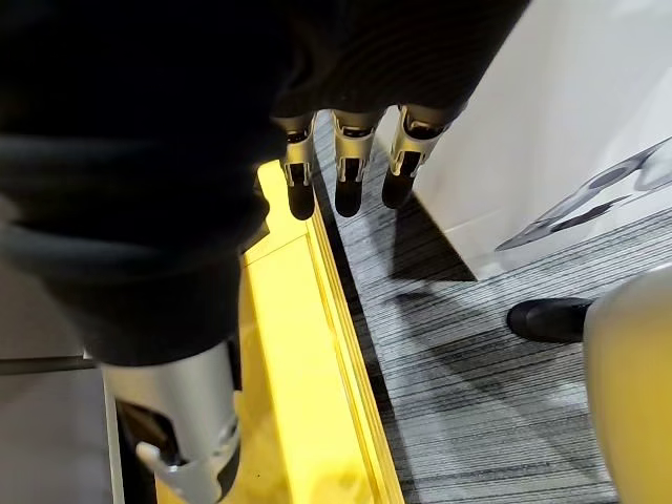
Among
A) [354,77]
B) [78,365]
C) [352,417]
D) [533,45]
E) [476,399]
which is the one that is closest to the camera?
[354,77]

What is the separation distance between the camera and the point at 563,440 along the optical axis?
1.451 ft

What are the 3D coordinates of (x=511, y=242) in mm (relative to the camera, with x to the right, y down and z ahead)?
(204, -27, 349)

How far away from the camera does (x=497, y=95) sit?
0.484ft

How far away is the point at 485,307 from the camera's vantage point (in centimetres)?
50.8

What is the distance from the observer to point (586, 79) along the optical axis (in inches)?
5.66

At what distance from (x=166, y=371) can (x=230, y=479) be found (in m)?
0.05

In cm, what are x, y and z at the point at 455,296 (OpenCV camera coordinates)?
(21.5, 5.1, 53.1)

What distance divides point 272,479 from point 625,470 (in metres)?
0.39

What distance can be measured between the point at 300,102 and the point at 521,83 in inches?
5.11

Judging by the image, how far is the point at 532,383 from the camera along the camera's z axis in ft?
1.53

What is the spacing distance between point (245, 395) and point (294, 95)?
472mm

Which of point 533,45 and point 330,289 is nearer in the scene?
point 533,45

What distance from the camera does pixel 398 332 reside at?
22.63 inches

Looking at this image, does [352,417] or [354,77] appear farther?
[352,417]

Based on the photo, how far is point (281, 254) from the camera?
454 mm

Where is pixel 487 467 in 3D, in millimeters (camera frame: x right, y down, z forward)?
(247, 309, 485)

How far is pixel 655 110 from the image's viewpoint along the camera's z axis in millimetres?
176

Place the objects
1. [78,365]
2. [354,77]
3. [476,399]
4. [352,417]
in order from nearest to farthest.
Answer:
[354,77]
[352,417]
[476,399]
[78,365]

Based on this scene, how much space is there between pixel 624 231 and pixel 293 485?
1.839 feet

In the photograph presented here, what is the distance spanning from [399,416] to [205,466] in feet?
1.81

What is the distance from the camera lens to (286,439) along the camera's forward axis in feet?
1.37

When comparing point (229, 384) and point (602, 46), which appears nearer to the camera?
point (229, 384)
